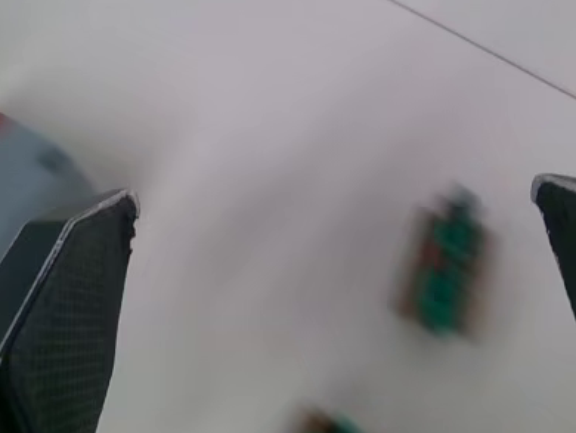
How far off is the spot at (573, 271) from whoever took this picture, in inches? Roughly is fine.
4 in
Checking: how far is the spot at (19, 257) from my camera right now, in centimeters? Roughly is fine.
7 cm
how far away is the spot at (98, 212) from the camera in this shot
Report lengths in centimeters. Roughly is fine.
9 cm
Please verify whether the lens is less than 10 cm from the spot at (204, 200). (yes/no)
no
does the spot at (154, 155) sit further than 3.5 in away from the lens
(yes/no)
yes
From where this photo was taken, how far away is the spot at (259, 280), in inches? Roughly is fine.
8 in
